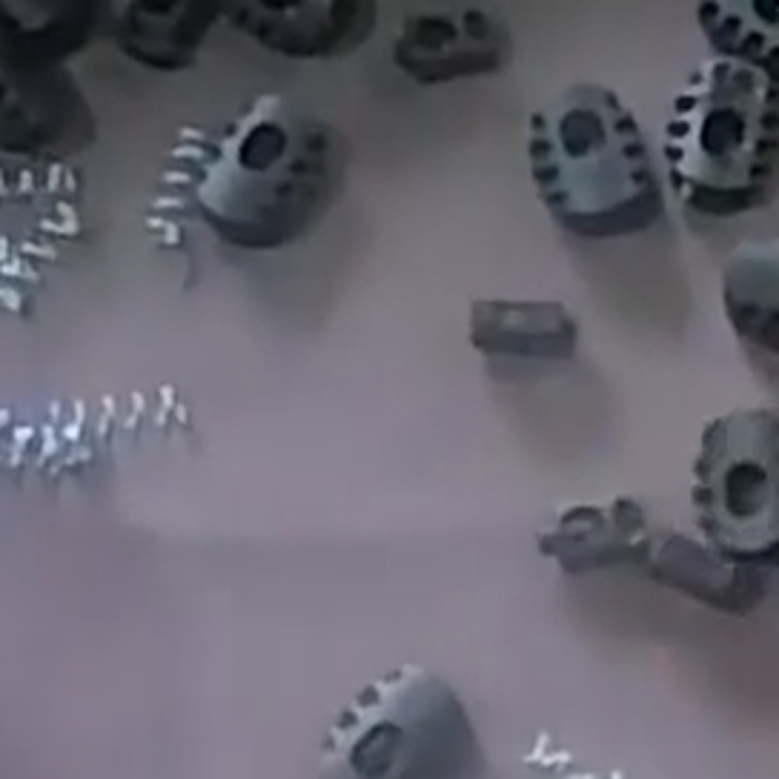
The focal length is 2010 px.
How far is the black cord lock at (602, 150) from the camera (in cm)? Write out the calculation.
Opposite edges: (592, 83), (592, 235)
True span ≈ 2.3 cm
Span in the image = 235 - 83 = 152 px
Distance = focal length × true span / span in the image = 2010 × 2.3 / 152 = 30.4 cm
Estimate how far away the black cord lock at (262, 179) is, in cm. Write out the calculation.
Opposite edges: (302, 111), (227, 239)
True span ≈ 2.3 cm
Span in the image = √((302 - 227)² + (239 - 111)²) = 148 px
Distance = focal length × true span / span in the image = 2010 × 2.3 / 148 = 31.2 cm
